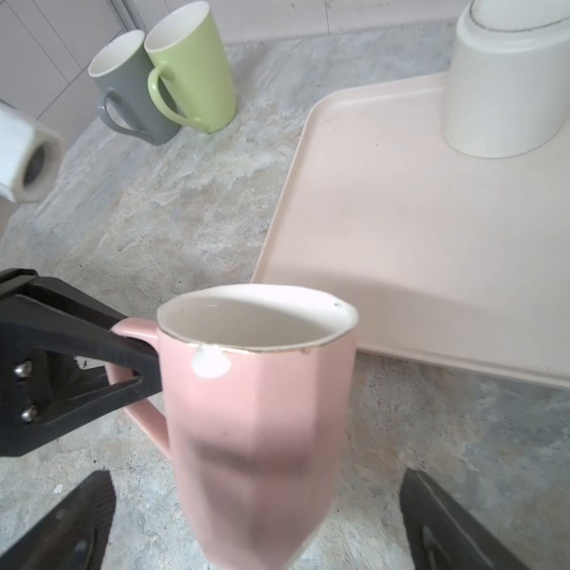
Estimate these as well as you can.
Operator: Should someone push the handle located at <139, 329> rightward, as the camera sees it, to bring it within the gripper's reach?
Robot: Yes.
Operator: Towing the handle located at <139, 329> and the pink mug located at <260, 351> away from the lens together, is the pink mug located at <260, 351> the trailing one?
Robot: Yes.
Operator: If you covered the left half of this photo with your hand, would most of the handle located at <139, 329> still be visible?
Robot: No.
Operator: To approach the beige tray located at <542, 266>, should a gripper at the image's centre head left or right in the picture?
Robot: Right.
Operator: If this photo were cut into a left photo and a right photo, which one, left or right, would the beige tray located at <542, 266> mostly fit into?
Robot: Right.
